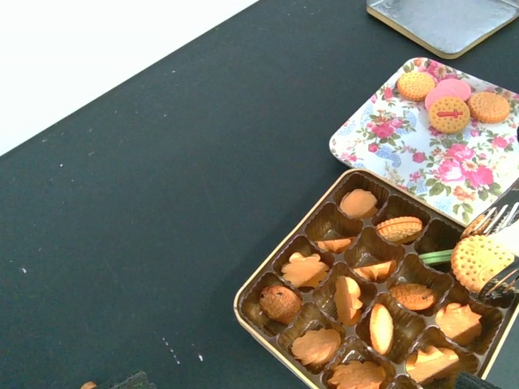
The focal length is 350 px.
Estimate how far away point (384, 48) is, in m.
0.521
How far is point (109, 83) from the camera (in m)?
0.535
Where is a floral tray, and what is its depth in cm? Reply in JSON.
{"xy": [408, 142], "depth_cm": 42.0}
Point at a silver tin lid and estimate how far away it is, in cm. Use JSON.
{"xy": [447, 15], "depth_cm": 54.6}
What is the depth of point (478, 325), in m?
0.279
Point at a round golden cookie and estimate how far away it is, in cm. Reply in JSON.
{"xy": [478, 260], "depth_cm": 25.5}
